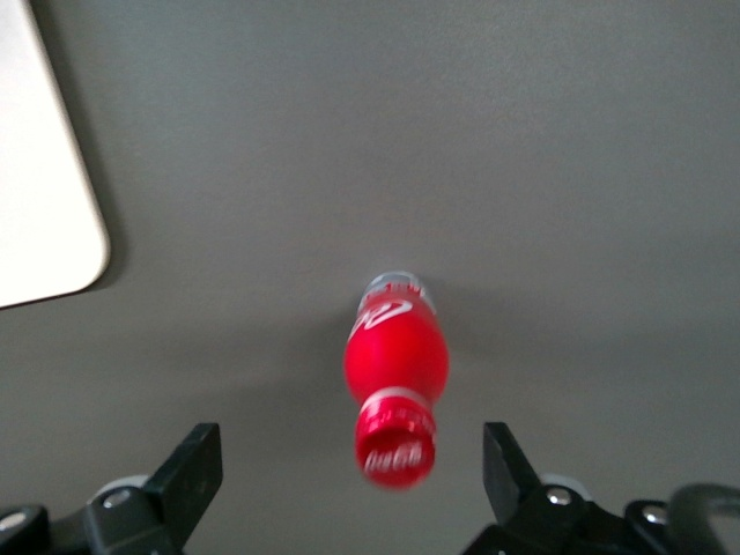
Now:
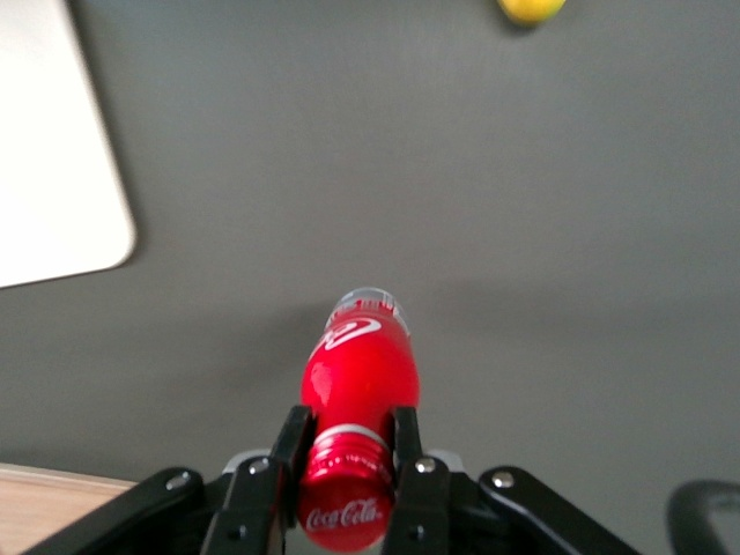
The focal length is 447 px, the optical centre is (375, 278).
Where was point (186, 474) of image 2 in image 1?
on the gripper
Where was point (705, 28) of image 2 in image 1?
out of view
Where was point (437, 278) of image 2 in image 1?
[501, 293]
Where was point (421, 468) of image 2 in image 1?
on the gripper
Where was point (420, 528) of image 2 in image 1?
on the gripper
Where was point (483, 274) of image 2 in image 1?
[569, 287]
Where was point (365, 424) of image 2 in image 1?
moved
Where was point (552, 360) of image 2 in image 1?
[671, 410]
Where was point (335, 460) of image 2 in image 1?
moved
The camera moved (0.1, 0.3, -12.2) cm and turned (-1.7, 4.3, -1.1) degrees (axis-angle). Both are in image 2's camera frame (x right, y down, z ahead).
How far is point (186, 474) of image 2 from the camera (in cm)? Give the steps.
Same point in image 1: it moves with the camera, so can't triangulate
Estimated depth ≈ 10.7 cm
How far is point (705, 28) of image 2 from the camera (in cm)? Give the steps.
Same point in image 1: out of view, so can't triangulate
Estimated depth ≈ 37.3 cm
